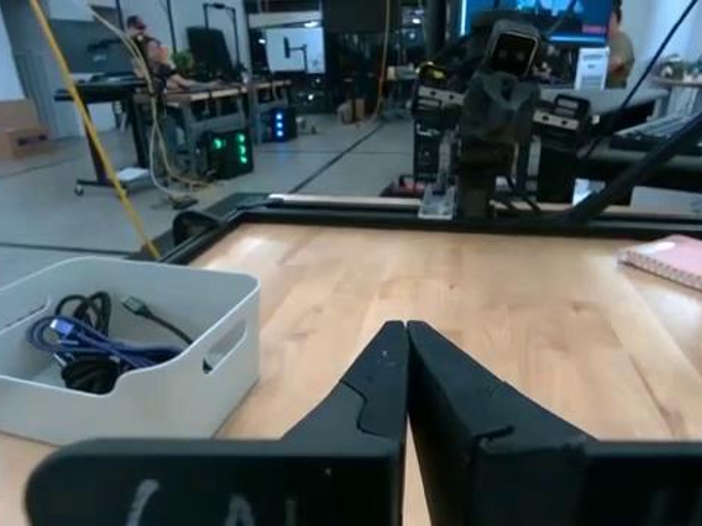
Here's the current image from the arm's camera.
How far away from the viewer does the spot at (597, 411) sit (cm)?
34 cm

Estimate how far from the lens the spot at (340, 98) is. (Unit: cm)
617 cm

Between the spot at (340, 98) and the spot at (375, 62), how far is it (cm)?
64 cm

